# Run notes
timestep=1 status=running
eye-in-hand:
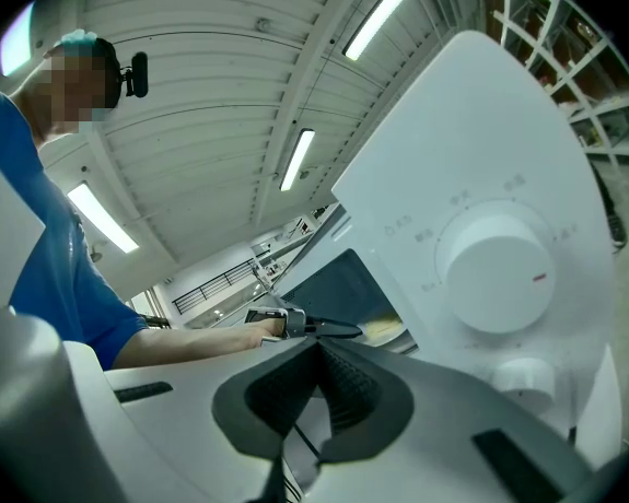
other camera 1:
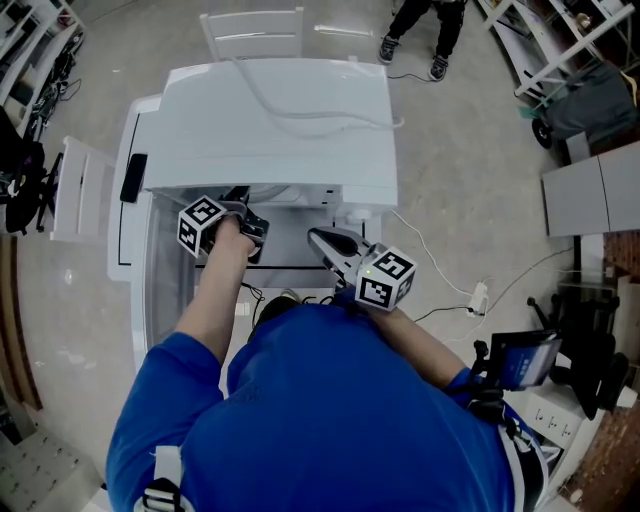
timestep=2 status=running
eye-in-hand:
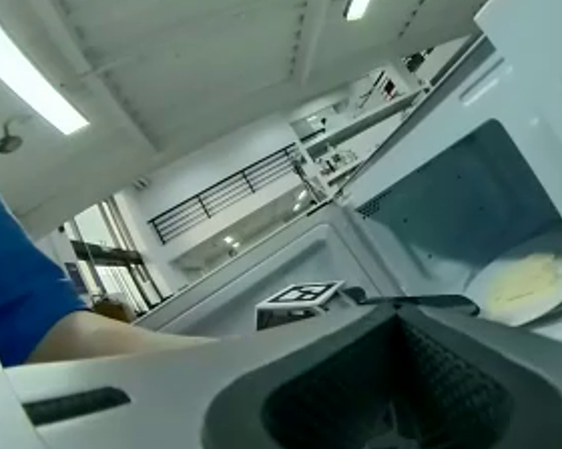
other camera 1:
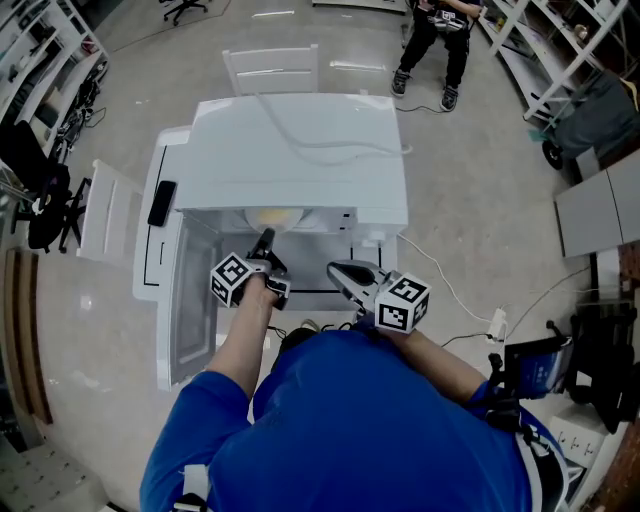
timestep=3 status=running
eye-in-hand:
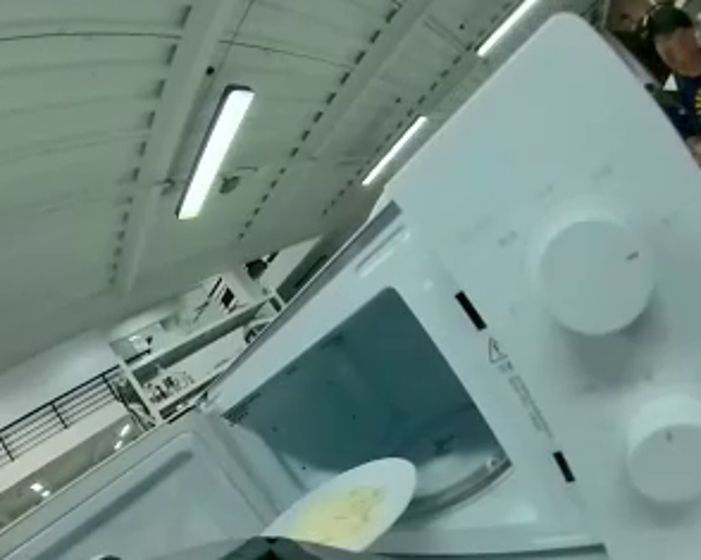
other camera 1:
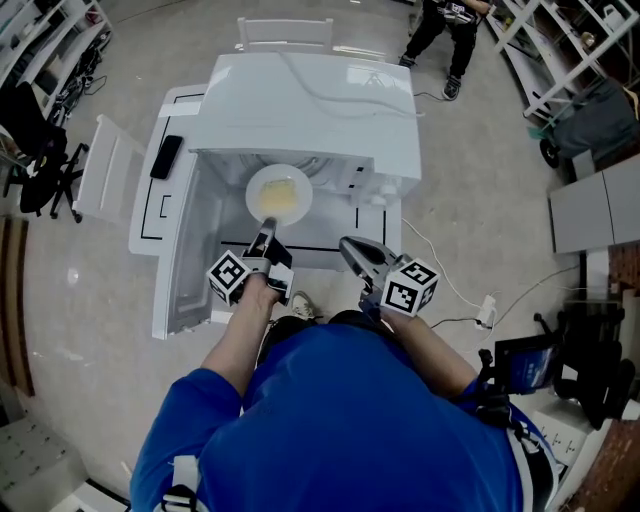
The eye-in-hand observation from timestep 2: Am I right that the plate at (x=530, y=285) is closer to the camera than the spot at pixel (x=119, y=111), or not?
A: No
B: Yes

B

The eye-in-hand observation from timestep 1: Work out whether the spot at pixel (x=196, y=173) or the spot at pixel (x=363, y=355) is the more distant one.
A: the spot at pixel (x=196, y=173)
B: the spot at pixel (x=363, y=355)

A

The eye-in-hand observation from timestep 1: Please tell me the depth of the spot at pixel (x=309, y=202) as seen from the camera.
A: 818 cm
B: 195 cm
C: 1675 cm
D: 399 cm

D

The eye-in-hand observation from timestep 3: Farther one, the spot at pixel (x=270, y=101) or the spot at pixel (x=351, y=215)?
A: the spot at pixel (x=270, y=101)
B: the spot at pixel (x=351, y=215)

B

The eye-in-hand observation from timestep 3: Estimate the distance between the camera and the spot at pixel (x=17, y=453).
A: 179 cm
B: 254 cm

B

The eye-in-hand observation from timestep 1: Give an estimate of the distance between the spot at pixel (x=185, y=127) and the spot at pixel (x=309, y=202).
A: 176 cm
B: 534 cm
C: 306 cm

C

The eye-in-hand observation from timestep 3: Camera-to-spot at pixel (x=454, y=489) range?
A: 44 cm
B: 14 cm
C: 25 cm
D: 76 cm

C

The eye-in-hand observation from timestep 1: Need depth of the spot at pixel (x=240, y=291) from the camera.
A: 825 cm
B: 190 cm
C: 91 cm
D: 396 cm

D

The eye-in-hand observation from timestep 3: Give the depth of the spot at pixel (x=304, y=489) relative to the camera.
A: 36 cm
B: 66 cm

A

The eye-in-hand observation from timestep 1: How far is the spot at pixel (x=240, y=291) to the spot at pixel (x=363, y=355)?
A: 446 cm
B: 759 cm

A

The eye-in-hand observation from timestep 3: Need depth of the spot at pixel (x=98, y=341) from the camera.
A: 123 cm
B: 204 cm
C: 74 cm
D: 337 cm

D

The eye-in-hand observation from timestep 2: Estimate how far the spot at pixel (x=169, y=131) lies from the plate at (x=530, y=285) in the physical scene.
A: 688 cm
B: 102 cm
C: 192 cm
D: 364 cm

D

